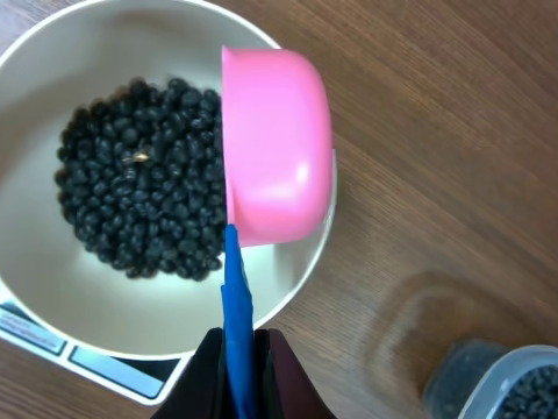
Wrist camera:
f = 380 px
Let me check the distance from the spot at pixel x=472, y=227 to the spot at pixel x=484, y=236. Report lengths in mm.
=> Around 14mm, point to point.
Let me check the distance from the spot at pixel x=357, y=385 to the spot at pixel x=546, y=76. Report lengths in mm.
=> Around 299mm, point to point.
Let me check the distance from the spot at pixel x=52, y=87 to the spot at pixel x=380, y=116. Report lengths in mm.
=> Around 227mm, point to point.
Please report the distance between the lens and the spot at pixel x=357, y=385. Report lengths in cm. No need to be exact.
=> 31cm, roughly.
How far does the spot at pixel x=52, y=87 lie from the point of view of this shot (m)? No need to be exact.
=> 0.18m.
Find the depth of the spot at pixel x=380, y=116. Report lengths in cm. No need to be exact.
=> About 30cm.
